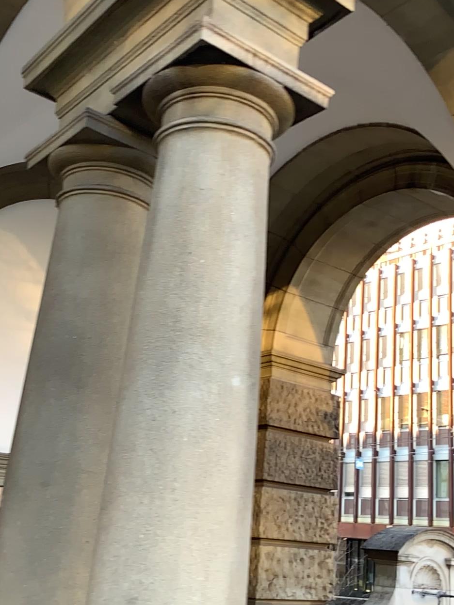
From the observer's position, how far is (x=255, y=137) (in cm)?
233

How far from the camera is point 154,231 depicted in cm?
221

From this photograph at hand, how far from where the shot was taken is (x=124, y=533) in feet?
6.35

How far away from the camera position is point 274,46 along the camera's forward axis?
7.93ft

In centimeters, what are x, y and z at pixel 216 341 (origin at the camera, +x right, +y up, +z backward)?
(-3, -10, -206)

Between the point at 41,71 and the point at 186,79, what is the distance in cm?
106

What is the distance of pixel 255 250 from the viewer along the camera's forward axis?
2235 mm

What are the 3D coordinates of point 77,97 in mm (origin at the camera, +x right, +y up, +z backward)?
(-571, 786, -2968)

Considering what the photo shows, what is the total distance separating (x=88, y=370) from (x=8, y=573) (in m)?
0.67

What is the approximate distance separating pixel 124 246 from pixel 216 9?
867 mm

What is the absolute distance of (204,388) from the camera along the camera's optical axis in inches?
79.5

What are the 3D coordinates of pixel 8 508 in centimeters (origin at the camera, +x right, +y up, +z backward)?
(-69, -65, -247)

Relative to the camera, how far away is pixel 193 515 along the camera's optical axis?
6.29ft

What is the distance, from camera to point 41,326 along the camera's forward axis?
106 inches

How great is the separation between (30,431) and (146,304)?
72 cm

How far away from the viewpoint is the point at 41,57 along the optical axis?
10.2 feet
